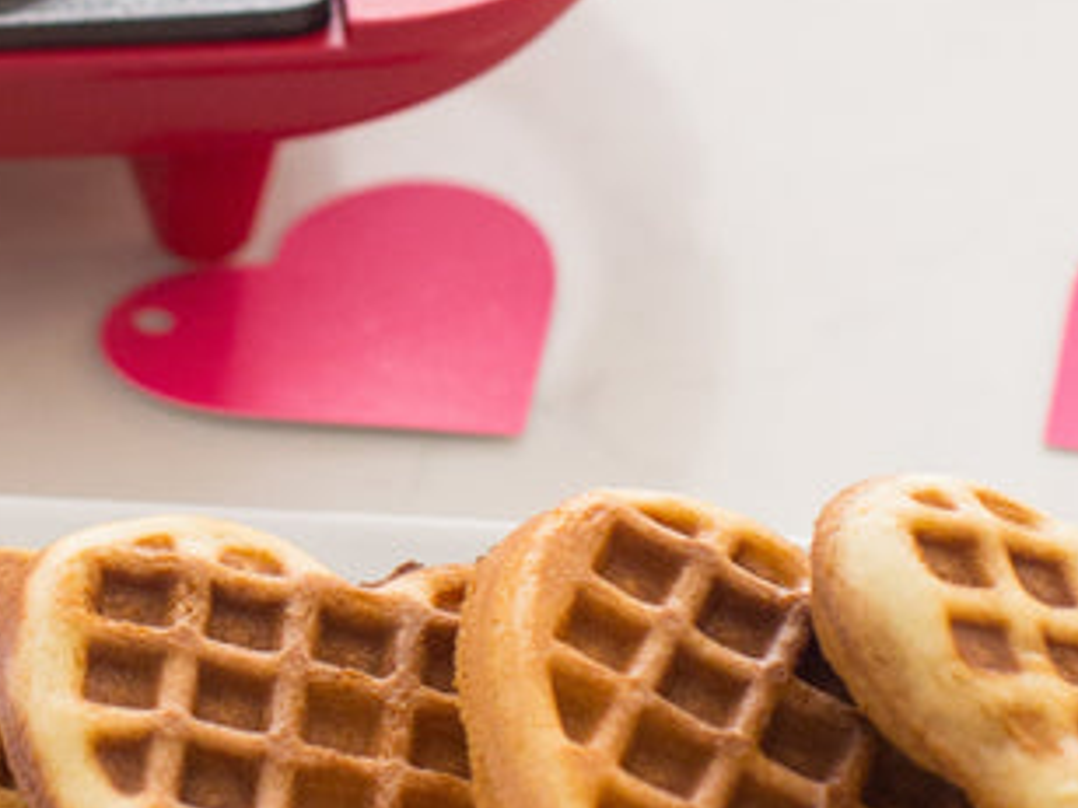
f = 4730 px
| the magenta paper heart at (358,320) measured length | 6.3 centimetres |
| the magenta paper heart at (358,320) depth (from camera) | 65.2 centimetres |
